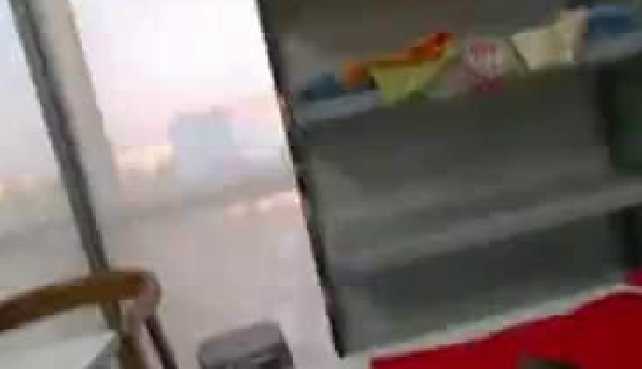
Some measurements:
Input: In terms of distance from the camera, by what margin does the surface at (153, 2) exceed the surface at (327, 97)?
Output: 48 cm
Input: In terms of distance from the camera, by what margin does the surface at (360, 167) exceed the surface at (395, 350)?
Output: 105 cm
Input: For this image, determine the depth of the surface at (169, 245).
Output: 191 cm
Input: What's the depth of the surface at (197, 2) in this frame?
Output: 184 cm
Input: the surface at (355, 153) further than 200 cm from cam
Yes or no?
Output: no
